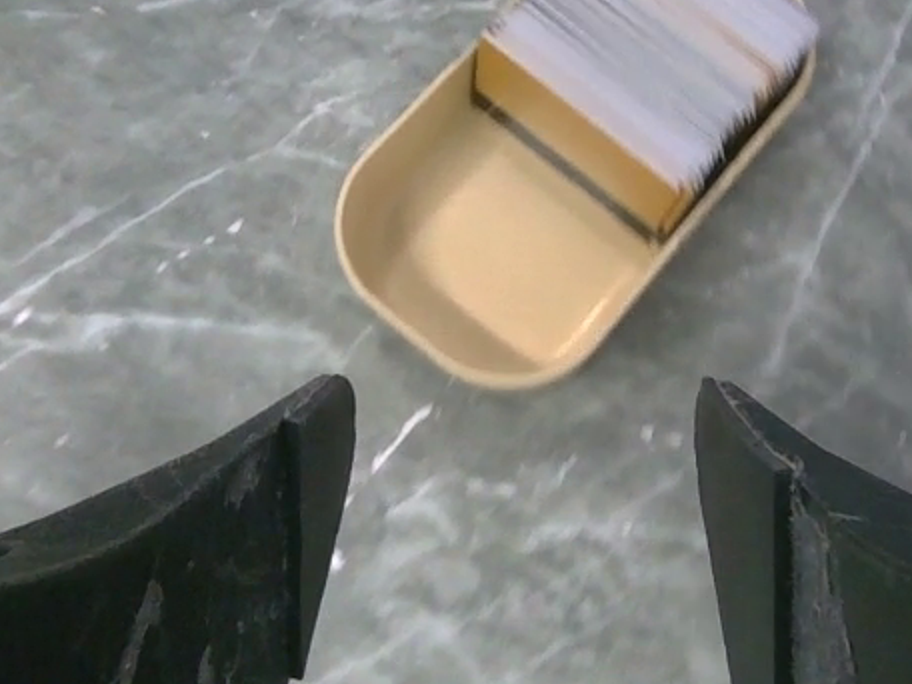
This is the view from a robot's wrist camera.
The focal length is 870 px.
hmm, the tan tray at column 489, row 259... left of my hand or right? left
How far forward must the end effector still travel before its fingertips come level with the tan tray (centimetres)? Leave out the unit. 13.8
